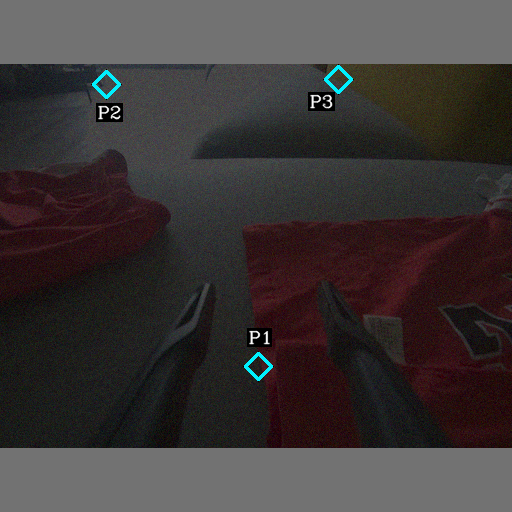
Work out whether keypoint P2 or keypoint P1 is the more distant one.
keypoint P2
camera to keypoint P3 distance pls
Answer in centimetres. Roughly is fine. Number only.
109
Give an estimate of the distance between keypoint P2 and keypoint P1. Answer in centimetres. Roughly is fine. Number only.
282
